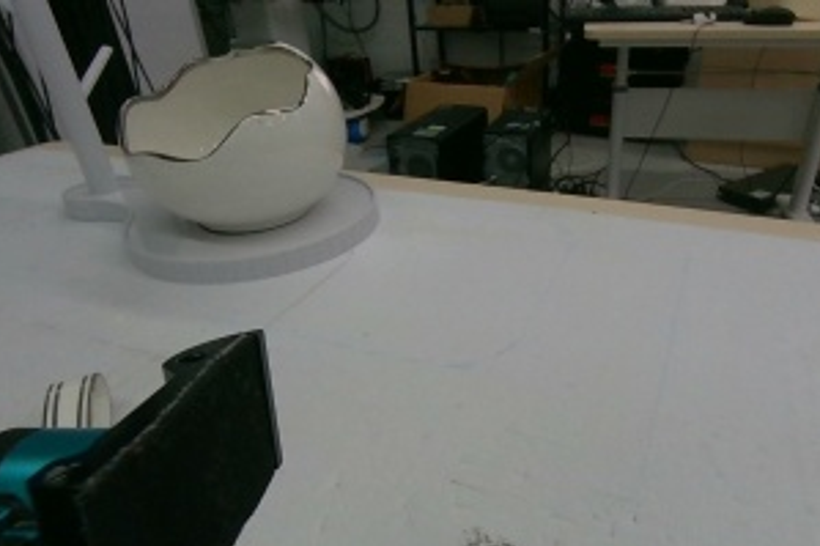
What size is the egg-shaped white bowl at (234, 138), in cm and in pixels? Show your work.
Actual size ~ 12.6 cm
Edge pixels: (132, 173), (340, 114)
Size in the image = sqrt((340 - 132)**2 + (173 - 114)**2) = 216 px
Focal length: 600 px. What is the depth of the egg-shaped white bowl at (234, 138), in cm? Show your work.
Distance = focal length * actual size / size in the image = 600 * 12.6 / 216 = 35.0 cm
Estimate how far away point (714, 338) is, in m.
0.292
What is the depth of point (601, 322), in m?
0.307
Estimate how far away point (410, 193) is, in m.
0.476
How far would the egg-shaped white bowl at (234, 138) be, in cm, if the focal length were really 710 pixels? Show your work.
Distance = focal length * actual size / size in the image = 710 * 12.6 / 216 = 41.4 cm
